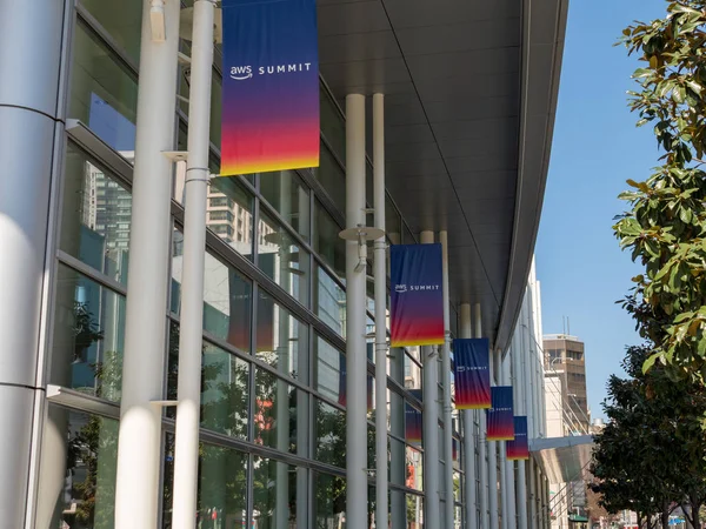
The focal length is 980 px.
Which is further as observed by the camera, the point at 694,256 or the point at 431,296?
the point at 431,296

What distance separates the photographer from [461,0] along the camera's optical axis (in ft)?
47.7

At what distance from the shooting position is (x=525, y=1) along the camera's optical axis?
1396cm

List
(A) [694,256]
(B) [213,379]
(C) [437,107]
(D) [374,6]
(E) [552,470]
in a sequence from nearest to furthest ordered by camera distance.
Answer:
(A) [694,256] → (B) [213,379] → (D) [374,6] → (C) [437,107] → (E) [552,470]

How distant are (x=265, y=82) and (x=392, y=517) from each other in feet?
51.4

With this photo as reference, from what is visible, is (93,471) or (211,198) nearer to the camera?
(93,471)

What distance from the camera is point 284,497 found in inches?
577

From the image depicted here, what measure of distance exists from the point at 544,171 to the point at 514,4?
6.87 m

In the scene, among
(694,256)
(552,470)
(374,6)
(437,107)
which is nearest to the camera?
(694,256)

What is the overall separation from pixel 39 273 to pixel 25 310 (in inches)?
13.5

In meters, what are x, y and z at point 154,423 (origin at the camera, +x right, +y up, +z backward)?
(-1.50, -1.20, -7.37)

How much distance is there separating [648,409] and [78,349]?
1761 centimetres

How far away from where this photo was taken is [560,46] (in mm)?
15305

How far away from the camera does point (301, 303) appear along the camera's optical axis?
53.8 ft

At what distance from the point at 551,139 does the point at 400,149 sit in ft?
10.0

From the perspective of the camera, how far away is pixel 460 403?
91.1 ft

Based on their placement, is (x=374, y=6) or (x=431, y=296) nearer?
(x=374, y=6)

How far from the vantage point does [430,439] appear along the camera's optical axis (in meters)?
24.6

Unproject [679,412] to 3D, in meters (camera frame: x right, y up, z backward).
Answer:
(4.86, -2.20, -14.53)

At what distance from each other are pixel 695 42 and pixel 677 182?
1.24 meters

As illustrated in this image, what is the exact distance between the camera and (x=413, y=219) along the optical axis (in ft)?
82.6

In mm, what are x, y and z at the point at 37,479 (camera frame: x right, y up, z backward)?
(-2416, -1642, -7473)

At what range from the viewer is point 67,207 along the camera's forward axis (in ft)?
27.9
